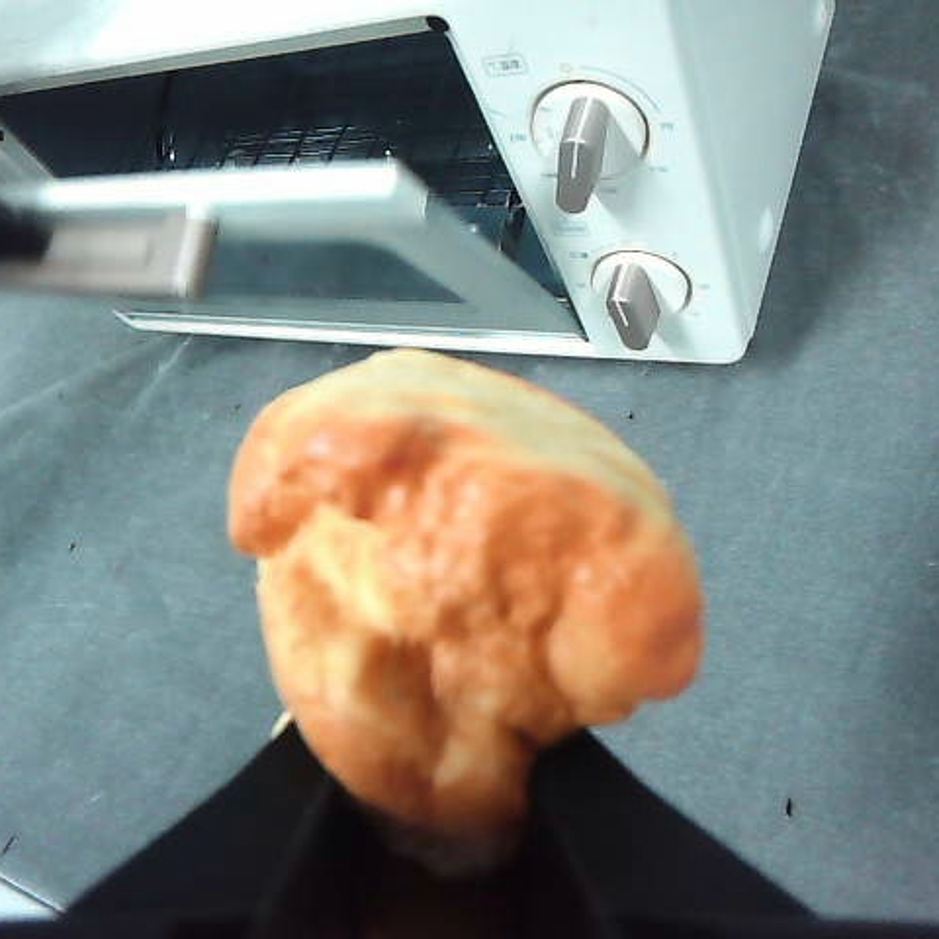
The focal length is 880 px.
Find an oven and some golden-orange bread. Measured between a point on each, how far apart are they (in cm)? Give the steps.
Oven: pixel (726, 118), depth ≈ 27.7 cm
Golden-orange bread: pixel (462, 589), depth ≈ 7.9 cm
Difference across the image ≈ 15.0 cm
Depth difference = 27.7 - 7.9 = 19.8 cm
Straight-line distance = √(difference across the image² + depth difference²) = √(15.0² + 19.8²) = 24.8 cm
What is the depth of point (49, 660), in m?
0.465
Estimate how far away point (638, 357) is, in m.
0.369
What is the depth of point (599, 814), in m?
0.078
